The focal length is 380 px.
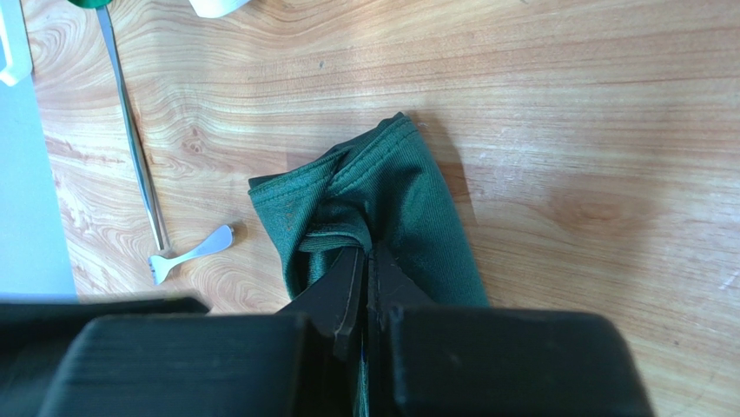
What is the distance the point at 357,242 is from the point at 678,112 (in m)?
0.097

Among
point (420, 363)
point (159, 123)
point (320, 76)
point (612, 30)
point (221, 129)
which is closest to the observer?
point (420, 363)

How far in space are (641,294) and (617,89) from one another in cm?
5.7

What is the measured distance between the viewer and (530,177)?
0.118m

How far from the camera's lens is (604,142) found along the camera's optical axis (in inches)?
4.08

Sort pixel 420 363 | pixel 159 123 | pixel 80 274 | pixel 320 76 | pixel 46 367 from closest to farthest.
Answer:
pixel 420 363, pixel 46 367, pixel 320 76, pixel 159 123, pixel 80 274

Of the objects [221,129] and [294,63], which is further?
[221,129]

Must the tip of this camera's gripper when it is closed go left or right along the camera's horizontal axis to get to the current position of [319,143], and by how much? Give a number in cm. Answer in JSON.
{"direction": "left", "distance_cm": 2.1}

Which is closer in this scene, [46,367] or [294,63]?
[46,367]

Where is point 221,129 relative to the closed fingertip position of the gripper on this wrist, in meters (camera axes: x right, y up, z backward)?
(-0.086, 0.063, -0.074)

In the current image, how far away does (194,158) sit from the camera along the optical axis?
0.252m

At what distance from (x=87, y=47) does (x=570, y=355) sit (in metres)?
0.440

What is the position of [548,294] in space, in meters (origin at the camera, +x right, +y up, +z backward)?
(0.059, -0.029, -0.121)

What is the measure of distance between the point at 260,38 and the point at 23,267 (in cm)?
59.9

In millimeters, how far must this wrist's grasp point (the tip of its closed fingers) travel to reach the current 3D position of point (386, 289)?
57

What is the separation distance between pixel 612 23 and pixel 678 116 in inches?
1.15

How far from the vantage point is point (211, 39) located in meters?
0.213

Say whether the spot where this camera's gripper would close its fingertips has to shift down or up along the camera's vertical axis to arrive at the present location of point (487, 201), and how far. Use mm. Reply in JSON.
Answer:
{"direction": "up", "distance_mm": 19}

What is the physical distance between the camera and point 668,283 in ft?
0.329

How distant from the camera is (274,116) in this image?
7.51 inches

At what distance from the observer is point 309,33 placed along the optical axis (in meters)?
0.165

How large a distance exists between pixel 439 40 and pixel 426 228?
6.5 cm

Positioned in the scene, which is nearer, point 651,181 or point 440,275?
point 651,181

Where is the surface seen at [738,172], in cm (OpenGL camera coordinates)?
(8.8, 0.8, -8.8)

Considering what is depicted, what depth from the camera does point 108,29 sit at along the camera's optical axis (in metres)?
0.300

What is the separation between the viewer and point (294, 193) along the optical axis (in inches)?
5.55

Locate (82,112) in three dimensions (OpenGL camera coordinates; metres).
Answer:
(-0.292, 0.096, -0.381)
